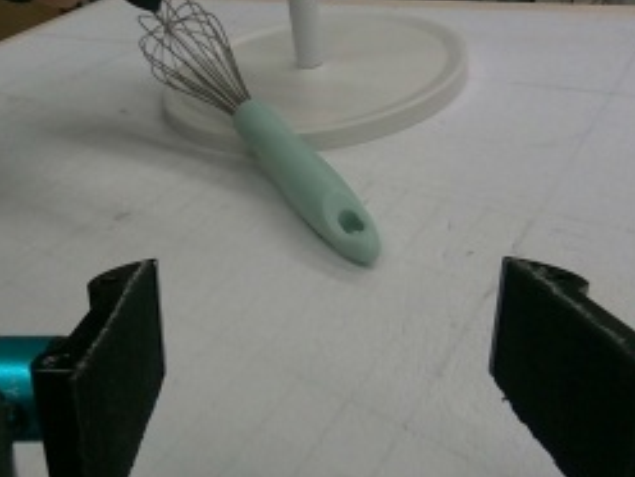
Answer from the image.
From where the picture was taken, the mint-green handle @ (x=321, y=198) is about 9.6 in away.
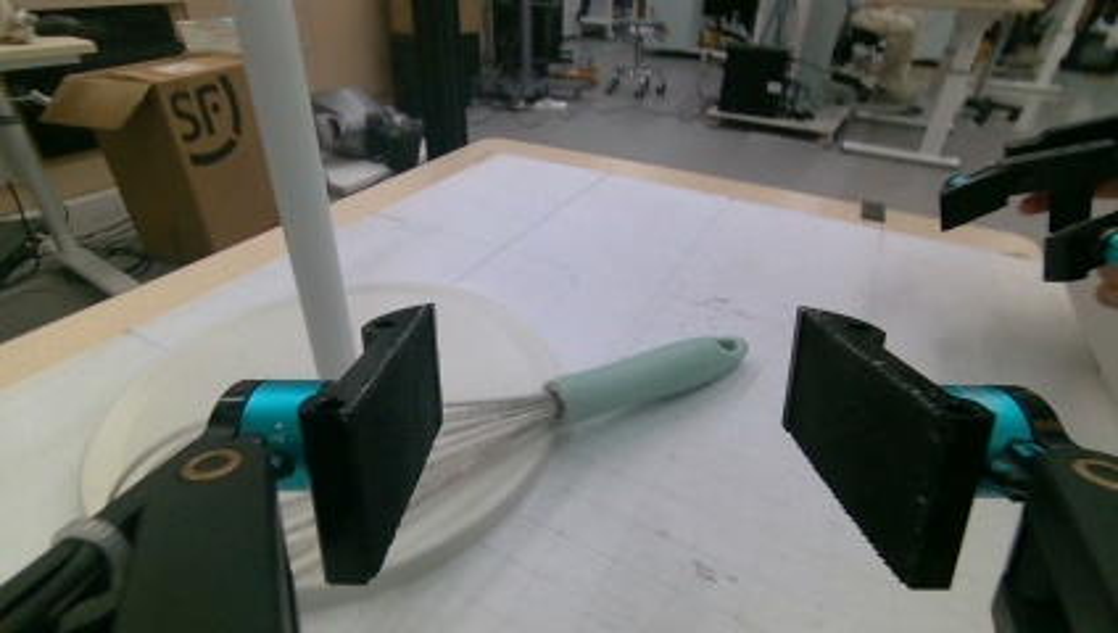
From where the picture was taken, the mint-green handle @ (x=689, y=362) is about 11.3 in away.
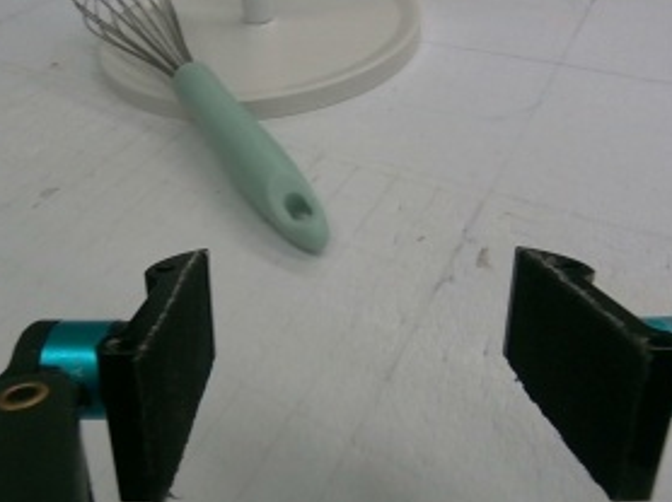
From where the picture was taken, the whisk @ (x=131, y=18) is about 14.2 in away.
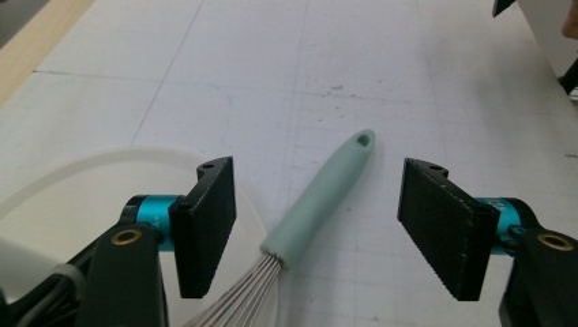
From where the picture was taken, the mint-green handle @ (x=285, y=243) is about 6.9 in away.
